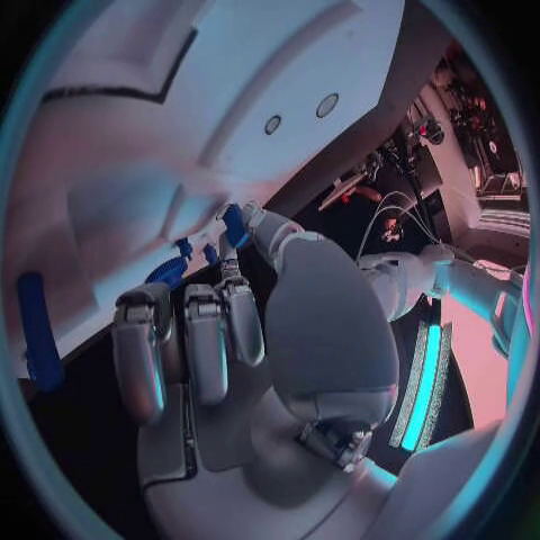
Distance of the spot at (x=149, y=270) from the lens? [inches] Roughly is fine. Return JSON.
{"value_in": 6}
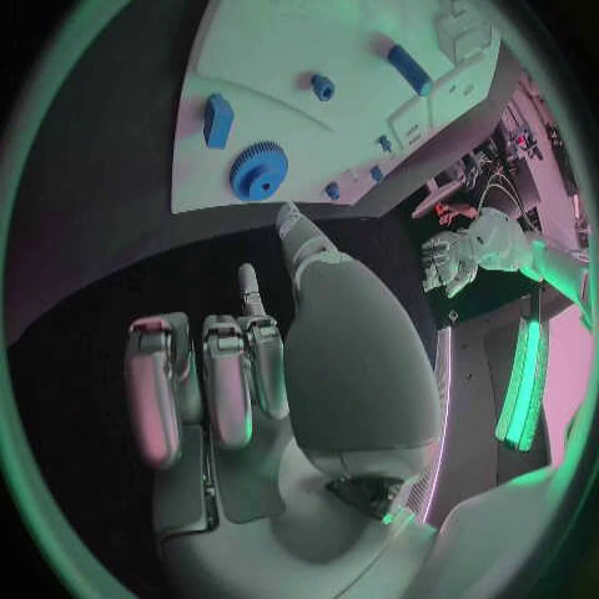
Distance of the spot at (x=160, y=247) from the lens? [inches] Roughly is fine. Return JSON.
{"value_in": 7}
